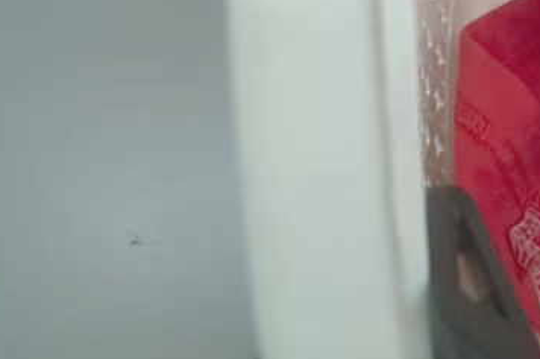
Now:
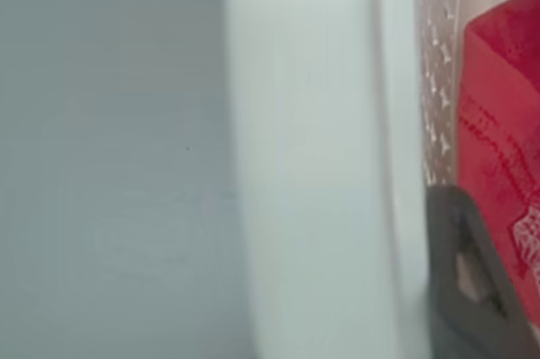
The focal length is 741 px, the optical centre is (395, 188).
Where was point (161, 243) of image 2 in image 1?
[230, 238]
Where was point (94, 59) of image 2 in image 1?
[168, 66]
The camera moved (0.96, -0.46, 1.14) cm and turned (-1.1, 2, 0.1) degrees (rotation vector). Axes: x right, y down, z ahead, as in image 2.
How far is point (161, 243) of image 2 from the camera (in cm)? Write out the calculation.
Same point in image 1: (230, 238)
Lens distortion: small
With the camera's turn undone = (230, 238) rotated by (1.1, -2, -0.1) degrees = (203, 224)
Disparity in x = 203 − 161 = 42 px
Pixels from centre = 203 − 395 = -192 px
Depth = (focal length × move right − pixels from centre × move ahead) / disparity = (741 × 0.96 − (-192) × 1.14) / 42 = (711.36 − (-218.88)) / 42 = 930.24 / 42 = 22.1 cm
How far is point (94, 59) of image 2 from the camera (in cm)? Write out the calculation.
Same point in image 1: (168, 66)
Lens distortion: small
With the camera's turn undone = (168, 66) rotated by (1.1, -2, -0.1) degrees = (138, 50)
Disparity in x = 138 − 94 = 44 px
Pixels from centre = 138 − 395 = -257 px
Depth = (focal length × move right − pixels from centre × move ahead) / disparity = (741 × 0.96 − (-257) × 1.14) / 44 = (711.36 − (-292.98)) / 44 = 1004.34 / 44 = 22.8 cm
